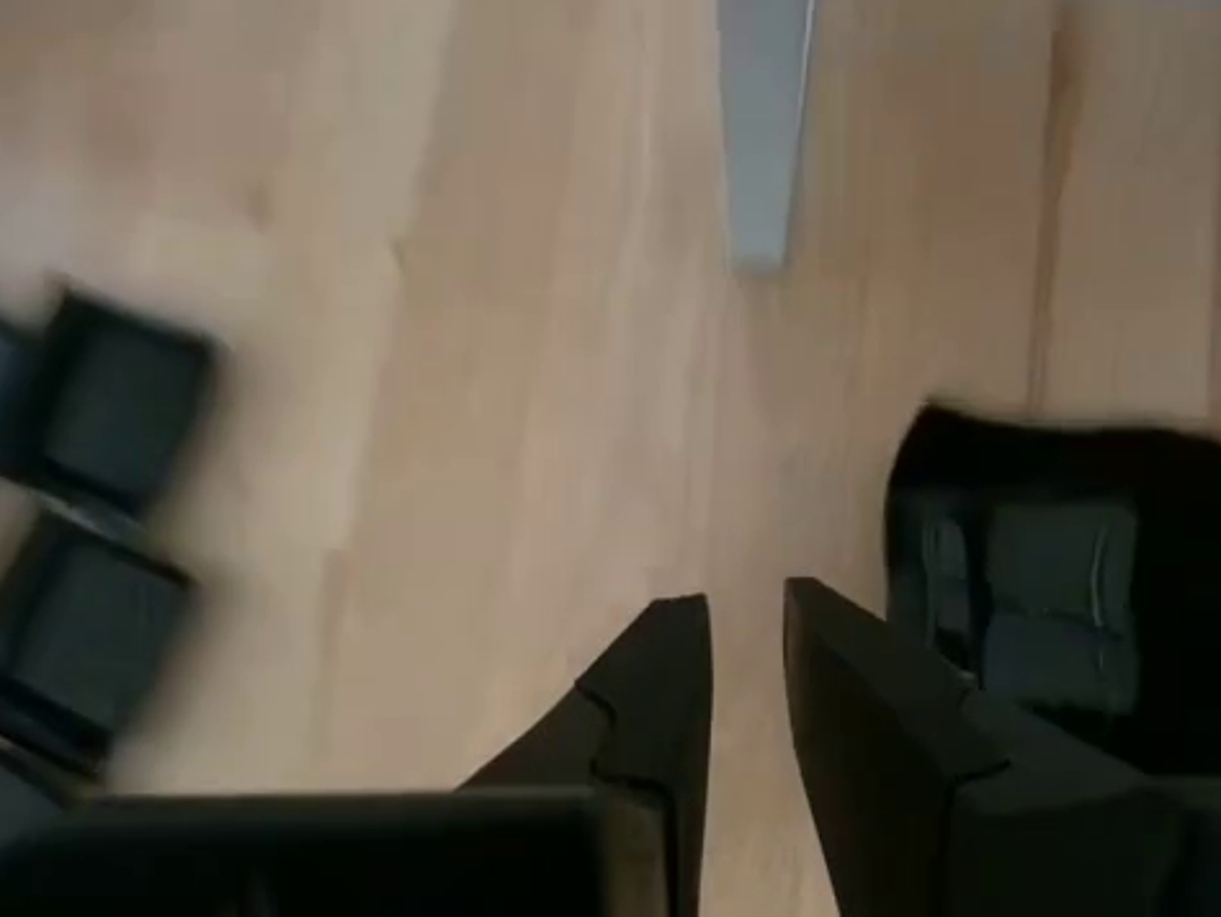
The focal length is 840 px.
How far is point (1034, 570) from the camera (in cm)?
22.4
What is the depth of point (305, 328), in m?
0.258
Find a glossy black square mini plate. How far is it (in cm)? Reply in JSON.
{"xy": [91, 609], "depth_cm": 23.8}
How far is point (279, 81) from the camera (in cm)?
27.3
